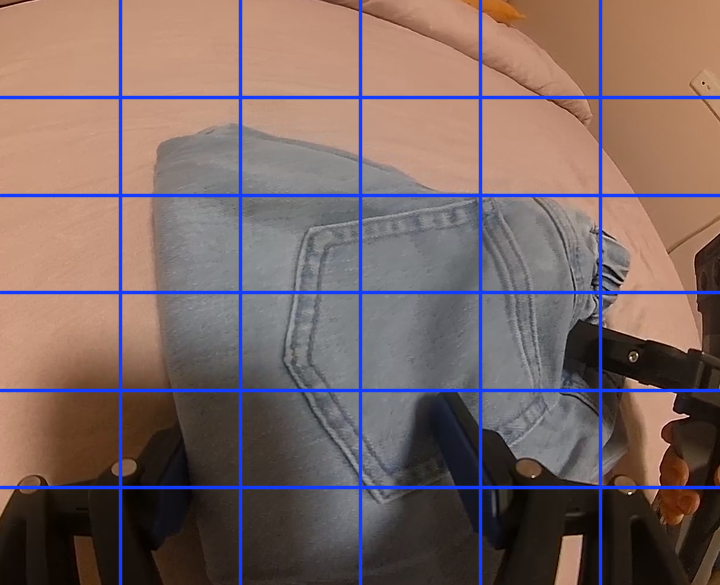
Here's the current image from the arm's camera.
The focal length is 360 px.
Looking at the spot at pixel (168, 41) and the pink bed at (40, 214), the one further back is the spot at pixel (168, 41).
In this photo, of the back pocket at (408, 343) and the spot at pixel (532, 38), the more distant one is the spot at pixel (532, 38).
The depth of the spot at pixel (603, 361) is 135 mm.
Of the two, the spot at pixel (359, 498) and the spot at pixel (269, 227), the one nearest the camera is the spot at pixel (359, 498).
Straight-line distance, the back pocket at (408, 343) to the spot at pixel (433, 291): 22 mm.
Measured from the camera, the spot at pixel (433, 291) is 125 mm away.
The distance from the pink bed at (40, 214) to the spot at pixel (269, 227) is 104 mm.
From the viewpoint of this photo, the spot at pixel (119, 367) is 96 mm away.
